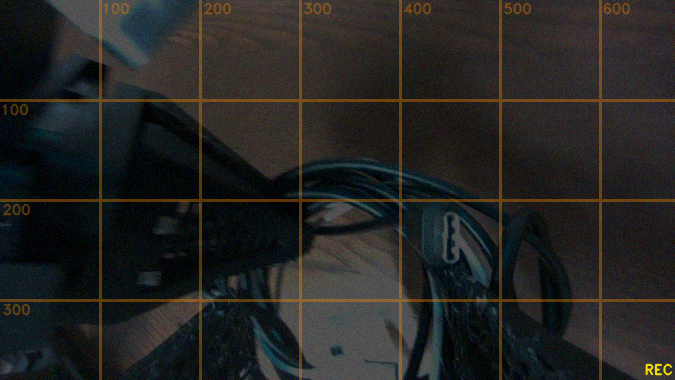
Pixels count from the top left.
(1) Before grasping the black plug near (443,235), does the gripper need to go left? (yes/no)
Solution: no
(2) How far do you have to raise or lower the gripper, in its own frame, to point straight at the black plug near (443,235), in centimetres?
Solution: 1.9 cm up
